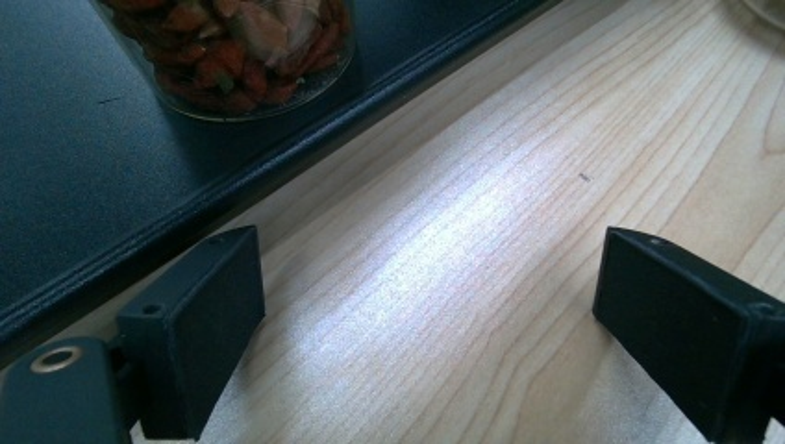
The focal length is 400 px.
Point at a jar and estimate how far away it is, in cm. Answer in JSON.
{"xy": [237, 60], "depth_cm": 9.8}
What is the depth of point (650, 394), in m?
0.091
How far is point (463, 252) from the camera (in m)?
0.108
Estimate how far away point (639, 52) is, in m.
0.145
